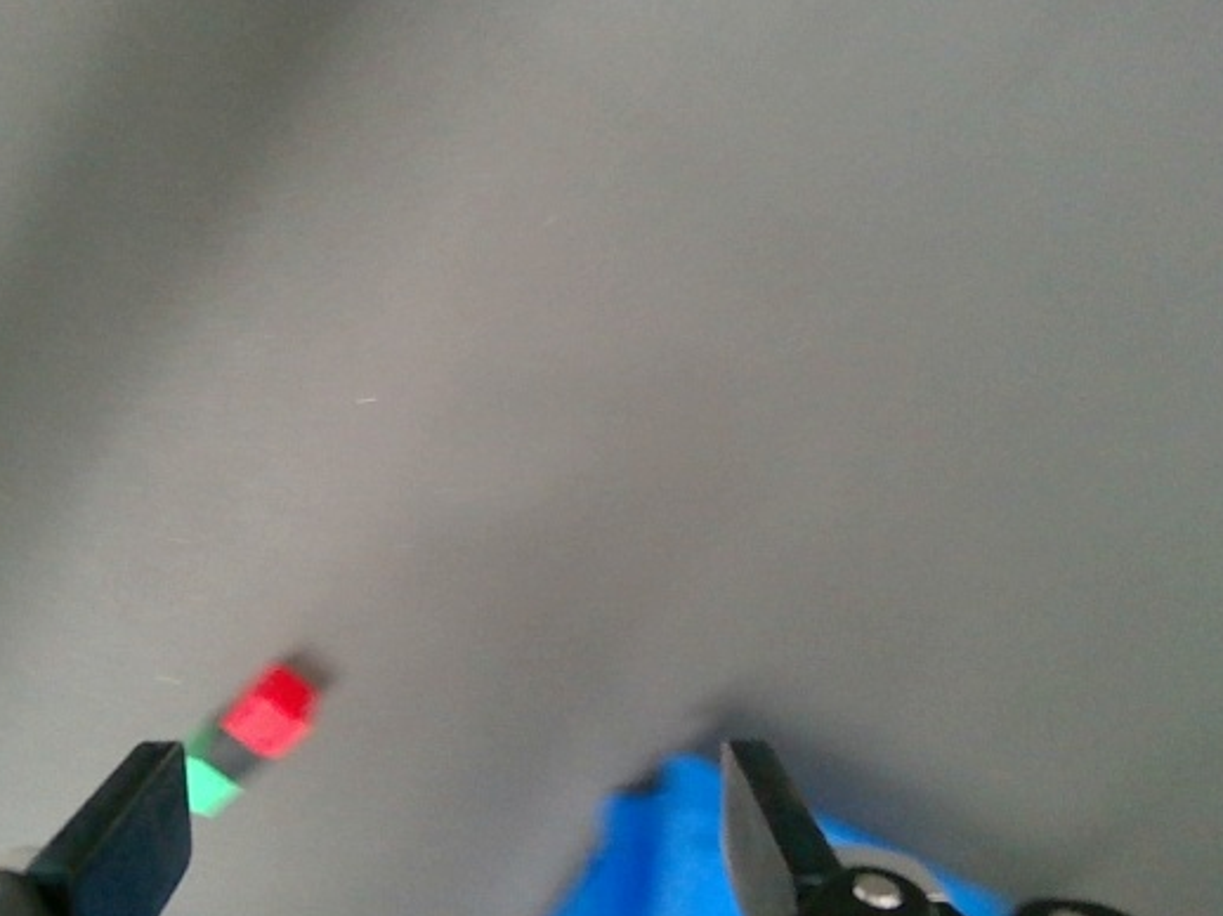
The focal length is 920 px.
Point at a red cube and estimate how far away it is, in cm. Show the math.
Location: (277, 704)
Edges: (244, 747), (304, 680)
Span in pixels = √((304 − 244)² + (747 − 680)²) = 90 px
True span ≈ 5.4 cm
Distance from the camera = focal length × true span ÷ span in pixels = 920 × 5.4 ÷ 90 = 55.2 cm
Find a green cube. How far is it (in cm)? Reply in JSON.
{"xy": [211, 792], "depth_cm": 59.5}
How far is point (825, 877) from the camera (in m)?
0.111
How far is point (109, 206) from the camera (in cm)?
47.0
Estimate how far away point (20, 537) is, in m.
0.539
